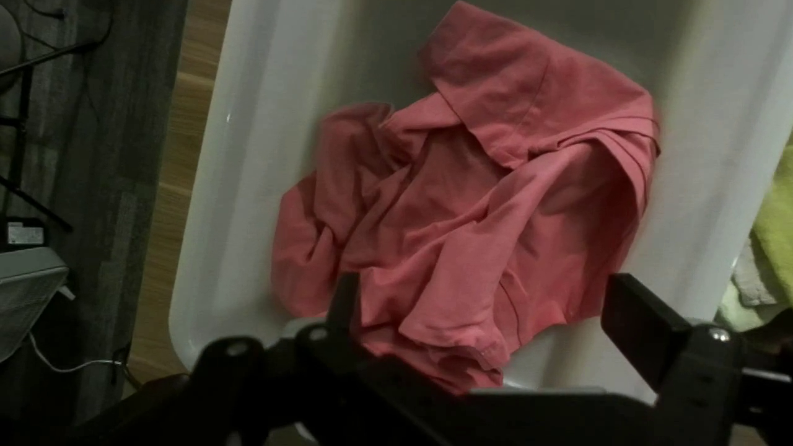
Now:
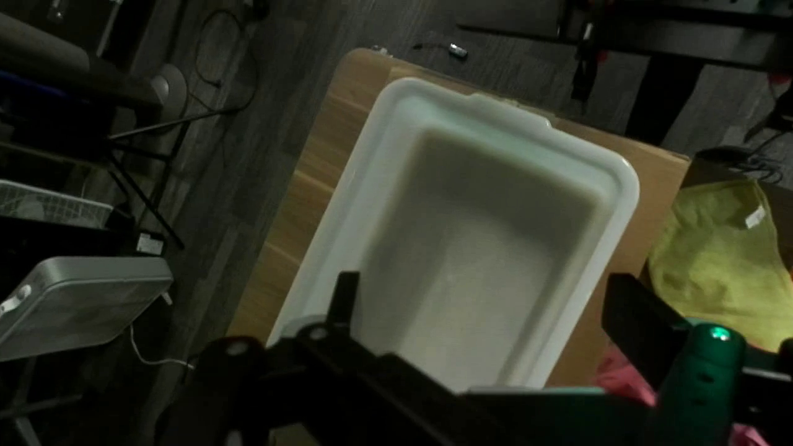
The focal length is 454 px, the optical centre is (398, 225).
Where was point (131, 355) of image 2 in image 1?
[39, 365]
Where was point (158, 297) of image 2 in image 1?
[56, 294]
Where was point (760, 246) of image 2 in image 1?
out of view
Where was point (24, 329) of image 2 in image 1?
out of view
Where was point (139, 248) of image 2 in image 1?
[11, 240]
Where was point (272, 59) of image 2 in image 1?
out of view
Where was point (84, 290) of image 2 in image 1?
out of view
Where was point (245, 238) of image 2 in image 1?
[146, 203]
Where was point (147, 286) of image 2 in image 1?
[36, 283]
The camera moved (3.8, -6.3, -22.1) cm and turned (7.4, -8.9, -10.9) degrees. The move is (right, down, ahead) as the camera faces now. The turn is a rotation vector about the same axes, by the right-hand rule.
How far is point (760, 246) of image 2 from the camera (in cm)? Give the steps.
In image 1: out of view, so can't triangulate
Estimated depth ≈ 63.1 cm
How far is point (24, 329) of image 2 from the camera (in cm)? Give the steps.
In image 1: out of view, so can't triangulate
Estimated depth ≈ 159.3 cm
